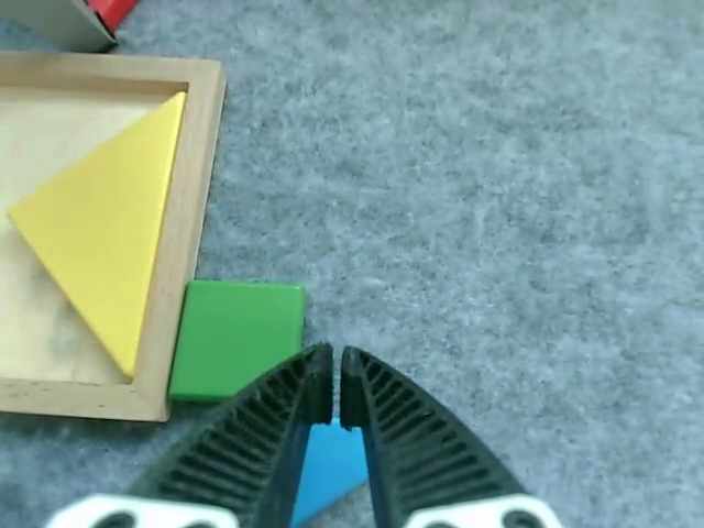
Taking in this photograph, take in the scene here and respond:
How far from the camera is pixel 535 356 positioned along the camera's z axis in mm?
152

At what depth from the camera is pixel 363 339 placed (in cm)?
15.3

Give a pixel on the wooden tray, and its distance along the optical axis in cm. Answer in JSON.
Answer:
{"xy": [205, 143], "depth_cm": 16.7}

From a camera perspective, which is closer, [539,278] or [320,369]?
[320,369]

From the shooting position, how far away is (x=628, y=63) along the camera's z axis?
0.602 feet

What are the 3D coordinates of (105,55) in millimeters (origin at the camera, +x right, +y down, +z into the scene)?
(-91, -73, 174)

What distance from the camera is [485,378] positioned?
150 mm

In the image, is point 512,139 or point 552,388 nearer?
point 552,388

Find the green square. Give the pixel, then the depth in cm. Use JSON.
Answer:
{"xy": [237, 334], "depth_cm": 14.5}

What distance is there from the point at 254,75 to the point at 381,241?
79 millimetres

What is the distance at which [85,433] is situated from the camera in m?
0.145

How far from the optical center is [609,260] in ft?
0.526

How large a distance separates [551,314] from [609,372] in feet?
0.077

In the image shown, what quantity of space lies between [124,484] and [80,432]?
20mm

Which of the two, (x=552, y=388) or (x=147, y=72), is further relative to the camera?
(x=147, y=72)

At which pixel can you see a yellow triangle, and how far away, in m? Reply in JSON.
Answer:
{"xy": [99, 232], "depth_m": 0.153}

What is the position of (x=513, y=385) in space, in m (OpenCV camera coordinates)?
(0.044, 0.036, 0.149)

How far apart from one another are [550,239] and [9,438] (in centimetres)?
17.6

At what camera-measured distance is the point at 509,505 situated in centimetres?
7.6

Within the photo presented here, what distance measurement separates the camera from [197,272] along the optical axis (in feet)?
0.526
